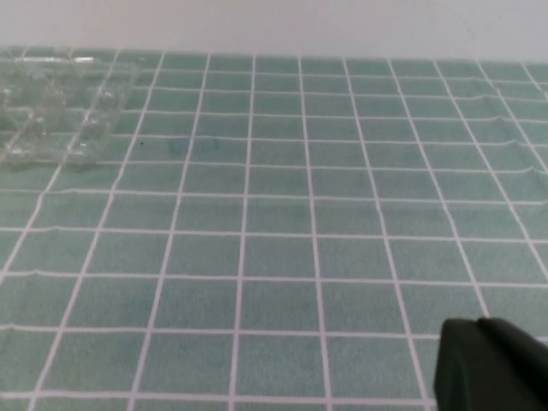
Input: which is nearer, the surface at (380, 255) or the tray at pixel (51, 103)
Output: The surface at (380, 255)
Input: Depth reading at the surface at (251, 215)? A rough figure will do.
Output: 368 mm
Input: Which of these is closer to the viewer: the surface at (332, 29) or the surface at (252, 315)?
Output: The surface at (252, 315)
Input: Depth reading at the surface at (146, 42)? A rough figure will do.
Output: 560 mm
